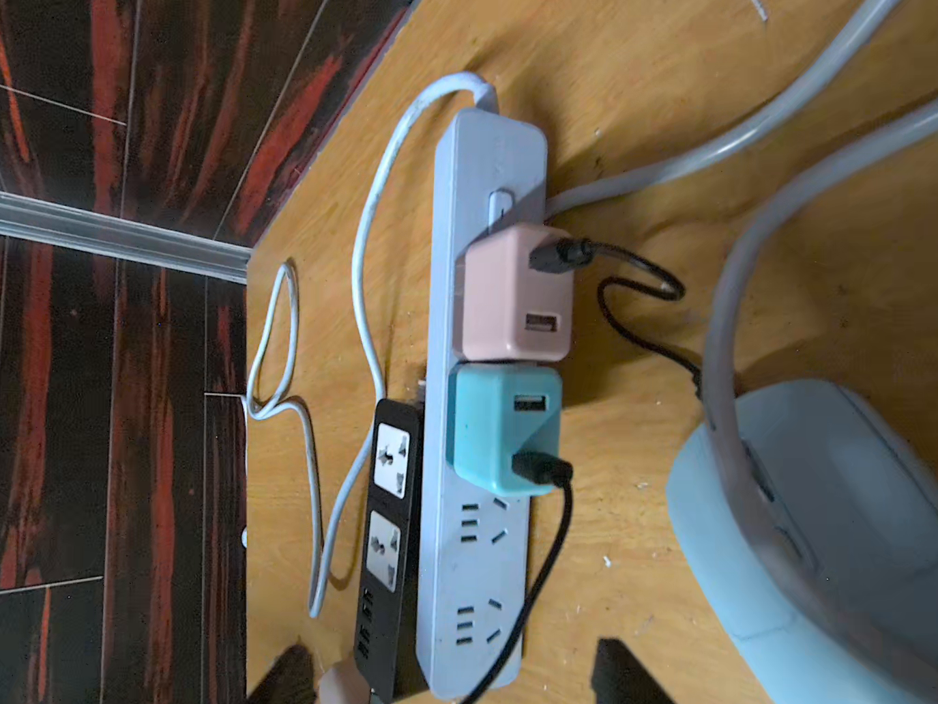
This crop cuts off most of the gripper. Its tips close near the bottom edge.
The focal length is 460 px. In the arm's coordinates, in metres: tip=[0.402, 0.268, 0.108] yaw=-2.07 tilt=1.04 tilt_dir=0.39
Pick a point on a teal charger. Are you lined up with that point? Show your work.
Teal charger: pixel (509, 397)
Where the gripper would land if lowered vertically: (696, 592)
Gap right in the image ~ -0.027 m
Gap up in the image ~ 0.059 m
Image right, in the arm's axes = (cos(yaw), sin(yaw)) = (cos(-2.07), sin(-2.07)) = (-0.479, -0.878)
Image up, in the arm's axes = (-sin(yaw), cos(yaw)) = (0.878, -0.479)
Move = gap right * image right + gap up * image up = -0.027 * (-0.479, -0.878) + 0.059 * (0.878, -0.479) = (0.065, -0.005) m
New position = tip + move = (0.402, 0.268) + (0.065, -0.005) = (0.467, 0.263) m
Length of the move = sqrt(0.065**2 + (-0.005)**2) = 0.065 m
Lined up (within 0.02 m)? 0.065 >= 0.02, so no
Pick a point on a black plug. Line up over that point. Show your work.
Black plug: pixel (540, 468)
Where the gripper would land if lowered vertically: (696, 592)
Gap right in the image ~ -0.018 m
Gap up in the image ~ 0.039 m
Image right, in the arm's axes = (cos(yaw), sin(yaw)) = (cos(-2.07), sin(-2.07)) = (-0.479, -0.878)
Image up, in the arm's axes = (-sin(yaw), cos(yaw)) = (0.878, -0.479)
Move = gap right * image right + gap up * image up = -0.018 * (-0.479, -0.878) + 0.039 * (0.878, -0.479) = (0.043, -0.003) m
New position = tip + move = (0.402, 0.268) + (0.043, -0.003) = (0.445, 0.265) m
Length of the move = sqrt(0.043**2 + (-0.003)**2) = 0.043 m
Lined up already (within 0.02 m)? 0.043 >= 0.02, so no
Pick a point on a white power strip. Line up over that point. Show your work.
White power strip: pixel (490, 163)
Where the gripper would land if lowered vertically: (696, 592)
Gap right in the image ~ -0.048 m
Gap up in the image ~ 0.148 m
Image right, in the arm's axes = (cos(yaw), sin(yaw)) = (cos(-2.07), sin(-2.07)) = (-0.479, -0.878)
Image up, in the arm's axes = (-sin(yaw), cos(yaw)) = (0.878, -0.479)
Move = gap right * image right + gap up * image up = -0.048 * (-0.479, -0.878) + 0.148 * (0.878, -0.479) = (0.153, -0.029) m
New position = tip + move = (0.402, 0.268) + (0.153, -0.029) = (0.555, 0.239) m
Length of the move = sqrt(0.153**2 + (-0.029)**2) = 0.156 m
Lined up already (within 0.02 m)? 0.156 >= 0.02, so no
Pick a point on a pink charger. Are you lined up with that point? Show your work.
Pink charger: pixel (518, 302)
Where the gripper would land if lowered vertically: (696, 592)
Gap right in the image ~ -0.022 m
Gap up in the image ~ 0.086 m
Image right, in the arm's axes = (cos(yaw), sin(yaw)) = (cos(-2.07), sin(-2.07)) = (-0.479, -0.878)
Image up, in the arm's axes = (-sin(yaw), cos(yaw)) = (0.878, -0.479)
Move = gap right * image right + gap up * image up = -0.022 * (-0.479, -0.878) + 0.086 * (0.878, -0.479) = (0.086, -0.022) m
New position = tip + move = (0.402, 0.268) + (0.086, -0.022) = (0.488, 0.246) m
Length of the move = sqrt(0.086**2 + (-0.022)**2) = 0.089 m
Lined up (within 0.02 m)? 0.089 >= 0.02, so no
